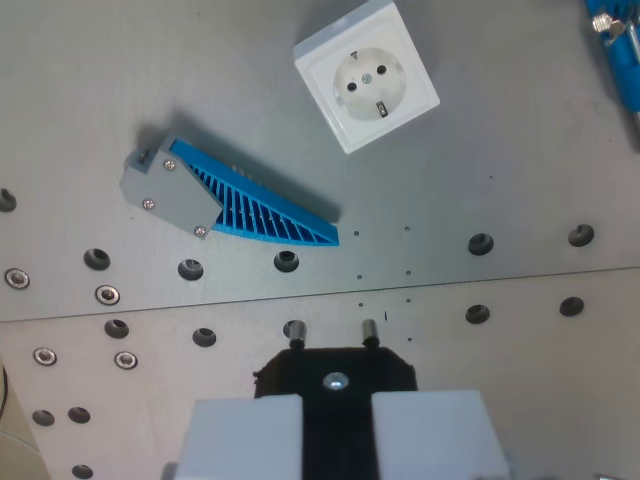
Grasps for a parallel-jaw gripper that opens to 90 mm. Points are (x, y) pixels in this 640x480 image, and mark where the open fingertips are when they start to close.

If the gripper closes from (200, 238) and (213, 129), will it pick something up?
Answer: Yes

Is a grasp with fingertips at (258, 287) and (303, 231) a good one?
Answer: No

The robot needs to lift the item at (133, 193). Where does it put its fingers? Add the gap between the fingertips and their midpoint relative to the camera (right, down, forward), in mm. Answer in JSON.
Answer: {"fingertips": [[211, 239], [256, 165]], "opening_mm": 63, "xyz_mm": [-58, -33, 404]}

